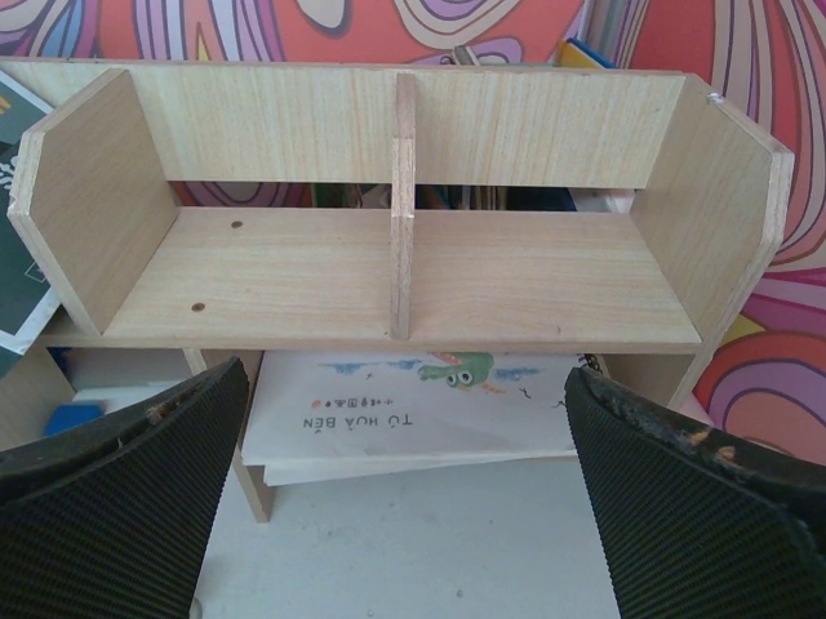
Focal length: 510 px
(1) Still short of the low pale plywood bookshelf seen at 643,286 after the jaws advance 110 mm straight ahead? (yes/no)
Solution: Yes
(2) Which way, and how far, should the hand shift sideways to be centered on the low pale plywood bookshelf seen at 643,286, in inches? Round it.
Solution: 6 to the right
